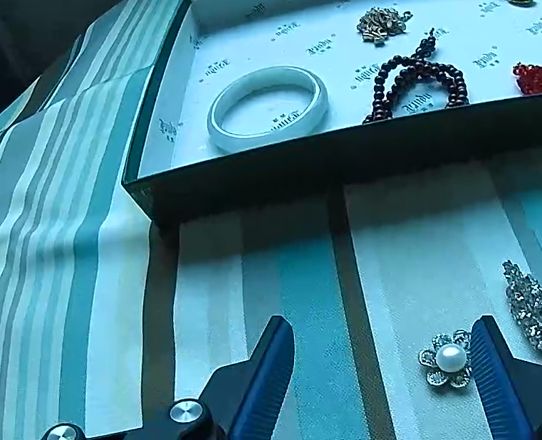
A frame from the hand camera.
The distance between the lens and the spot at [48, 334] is 20.4 centimeters.
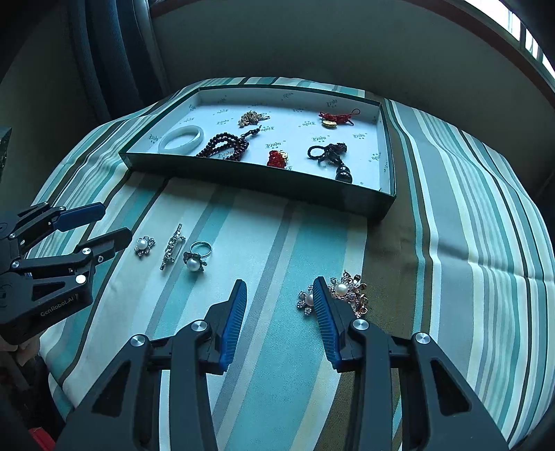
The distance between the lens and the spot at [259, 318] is 14.1 centimeters.
